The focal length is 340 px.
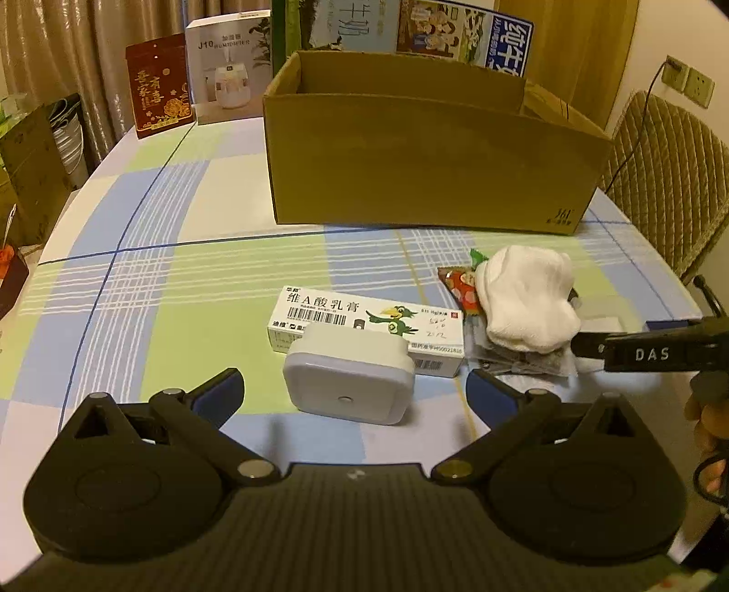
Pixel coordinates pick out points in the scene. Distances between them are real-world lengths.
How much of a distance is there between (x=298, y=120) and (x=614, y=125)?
102.8 cm

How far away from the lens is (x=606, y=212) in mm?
392

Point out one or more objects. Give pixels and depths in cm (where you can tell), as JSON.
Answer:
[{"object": "red packet", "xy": [157, 91], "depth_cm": 41.7}, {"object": "white sock", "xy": [528, 298], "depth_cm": 20.1}, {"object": "white plug adapter", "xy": [348, 382], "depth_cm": 15.7}, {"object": "open cardboard box", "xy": [433, 150], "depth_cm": 26.1}, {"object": "white ointment box", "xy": [367, 323]}]

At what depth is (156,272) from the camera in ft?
0.882

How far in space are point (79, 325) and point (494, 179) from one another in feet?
1.296

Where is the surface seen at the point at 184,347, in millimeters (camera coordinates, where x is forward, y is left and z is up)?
(223, 126, -42)

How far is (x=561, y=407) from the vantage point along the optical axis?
0.267 ft

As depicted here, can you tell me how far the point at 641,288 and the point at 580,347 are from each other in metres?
0.195

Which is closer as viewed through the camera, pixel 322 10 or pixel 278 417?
pixel 278 417

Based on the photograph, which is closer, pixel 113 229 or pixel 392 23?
pixel 113 229

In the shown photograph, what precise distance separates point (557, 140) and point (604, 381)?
21.4 centimetres

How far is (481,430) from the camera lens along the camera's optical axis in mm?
195

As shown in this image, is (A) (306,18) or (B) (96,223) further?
(A) (306,18)

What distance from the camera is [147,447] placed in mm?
58

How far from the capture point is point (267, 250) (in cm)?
29.5

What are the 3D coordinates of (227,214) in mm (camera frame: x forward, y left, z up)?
(327, 134, 78)

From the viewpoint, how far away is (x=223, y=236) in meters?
0.305

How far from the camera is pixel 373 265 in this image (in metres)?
0.292
